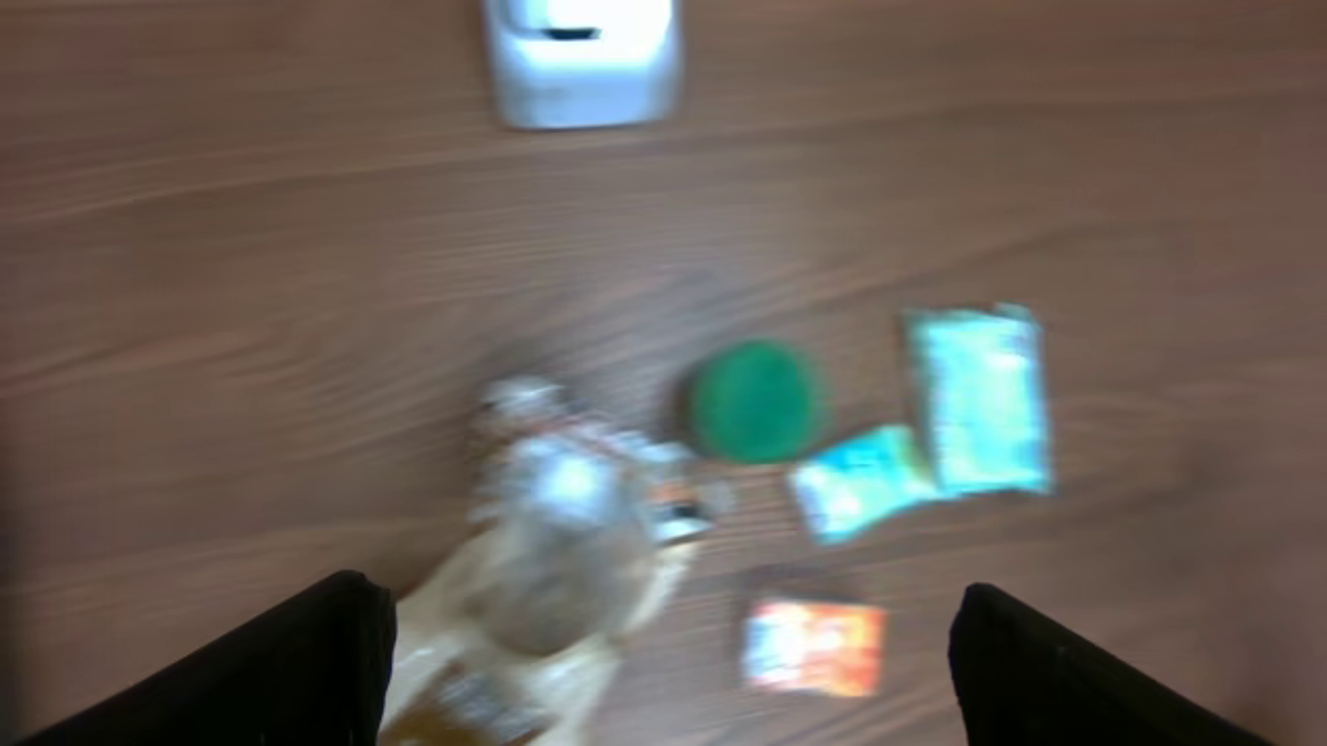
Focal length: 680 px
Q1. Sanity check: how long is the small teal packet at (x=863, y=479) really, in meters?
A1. Around 0.081 meters, longest side.

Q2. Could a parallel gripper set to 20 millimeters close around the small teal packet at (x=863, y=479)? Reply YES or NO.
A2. NO

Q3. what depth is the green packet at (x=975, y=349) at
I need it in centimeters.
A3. Roughly 43.8 centimeters from the viewpoint.

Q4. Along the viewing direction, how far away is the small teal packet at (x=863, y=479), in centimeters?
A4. 41.1 centimeters.

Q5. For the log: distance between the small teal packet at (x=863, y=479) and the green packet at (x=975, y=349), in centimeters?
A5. Around 11.8 centimeters.

